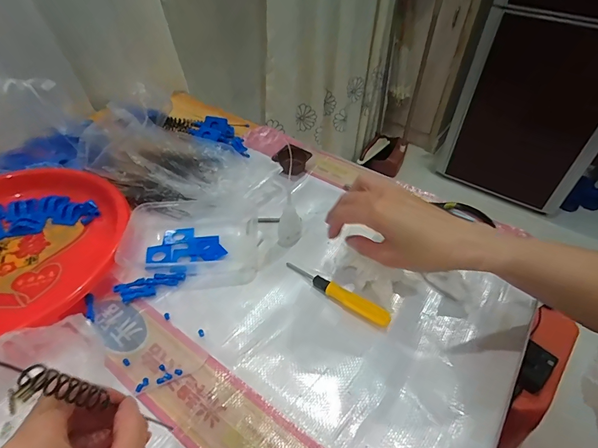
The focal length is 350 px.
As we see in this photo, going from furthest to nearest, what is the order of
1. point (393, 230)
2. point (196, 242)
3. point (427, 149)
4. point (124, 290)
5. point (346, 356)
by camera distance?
point (427, 149)
point (196, 242)
point (124, 290)
point (346, 356)
point (393, 230)

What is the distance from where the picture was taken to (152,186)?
20.75 inches

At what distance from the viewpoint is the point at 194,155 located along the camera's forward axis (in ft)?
1.96

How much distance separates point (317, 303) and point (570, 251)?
263mm

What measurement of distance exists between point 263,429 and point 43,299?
0.997 ft

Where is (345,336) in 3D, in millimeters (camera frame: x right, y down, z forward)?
(52, 125, 396)

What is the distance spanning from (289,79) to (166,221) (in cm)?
90.6

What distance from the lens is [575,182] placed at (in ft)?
6.98

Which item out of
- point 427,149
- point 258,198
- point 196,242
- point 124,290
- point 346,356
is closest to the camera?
point 346,356

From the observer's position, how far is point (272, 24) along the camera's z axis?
1.11 m

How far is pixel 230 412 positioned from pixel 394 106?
2021 mm

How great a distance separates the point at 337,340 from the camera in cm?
39.2

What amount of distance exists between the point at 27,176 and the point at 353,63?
4.212 feet

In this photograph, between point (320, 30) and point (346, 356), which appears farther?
point (320, 30)

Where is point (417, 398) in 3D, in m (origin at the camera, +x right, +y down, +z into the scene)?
(0.118, 0.175, 0.355)

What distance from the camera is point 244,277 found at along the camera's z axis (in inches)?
17.66

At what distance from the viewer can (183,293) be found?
43.1 centimetres

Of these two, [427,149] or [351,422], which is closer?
[351,422]

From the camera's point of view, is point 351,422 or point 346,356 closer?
point 351,422

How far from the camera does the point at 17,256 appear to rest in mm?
467

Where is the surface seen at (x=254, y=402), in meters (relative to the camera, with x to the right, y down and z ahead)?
(-0.044, 0.175, 0.347)

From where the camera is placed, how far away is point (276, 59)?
47.16 inches

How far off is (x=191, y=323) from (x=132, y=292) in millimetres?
88
